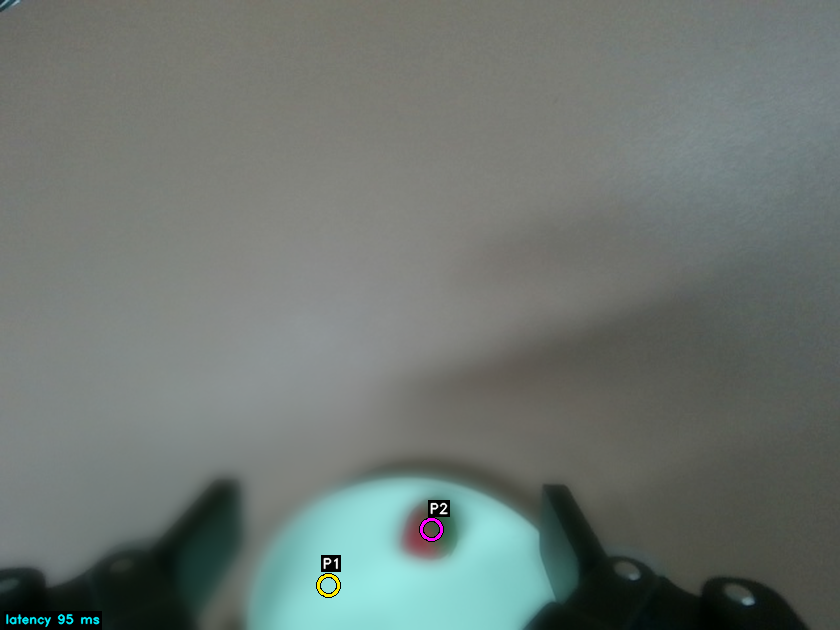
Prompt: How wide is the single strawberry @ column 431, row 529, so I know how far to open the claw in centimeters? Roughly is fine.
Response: I'd put it at 3 cm.

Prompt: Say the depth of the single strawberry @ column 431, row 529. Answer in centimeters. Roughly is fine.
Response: Roughly 28 cm from the viewpoint.

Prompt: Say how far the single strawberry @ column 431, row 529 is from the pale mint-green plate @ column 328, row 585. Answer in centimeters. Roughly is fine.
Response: roughly 9 cm

